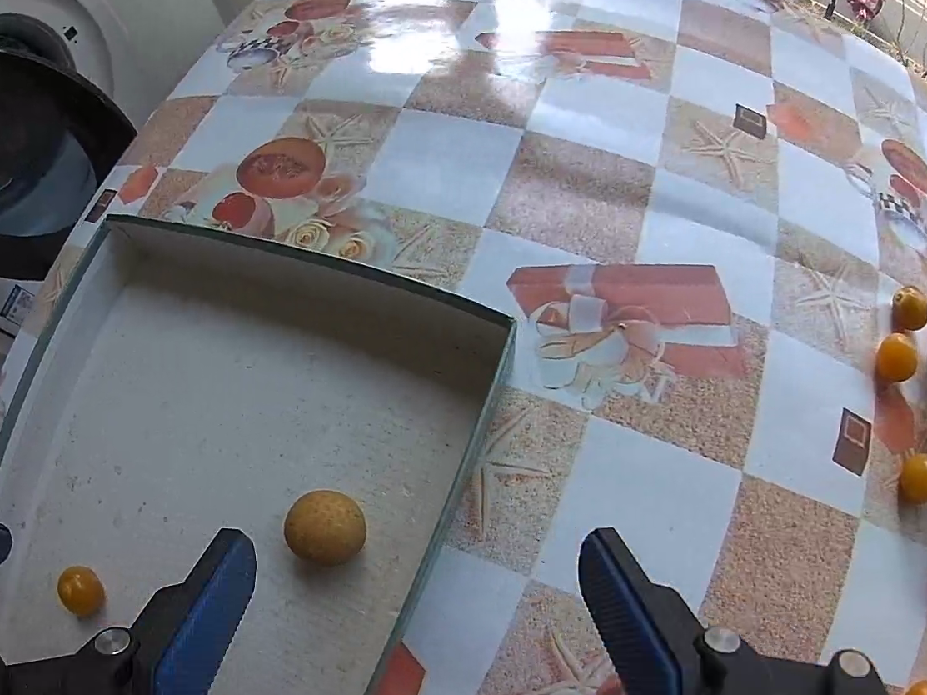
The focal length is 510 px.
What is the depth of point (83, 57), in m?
0.622
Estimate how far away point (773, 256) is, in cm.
18.5
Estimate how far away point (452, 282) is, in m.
0.207
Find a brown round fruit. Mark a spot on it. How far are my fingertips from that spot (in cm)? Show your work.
Where the fingertips would meet: at (419, 544), depth ≈ 12.9 cm
Brown round fruit: at (324, 524), depth ≈ 16.2 cm
Forward = object depth - fingertip depth = 16.2 - 12.9 = 3.3 cm
Right of the fingertips ≈ -3.1 cm
Down from the fingertips ≈ 0.3 cm
Total distance = sqrt(forward^2 + right^2 + down^2) = sqrt(3.3^2 + (-3.1)^2 + 0.3^2) = 4.5 cm
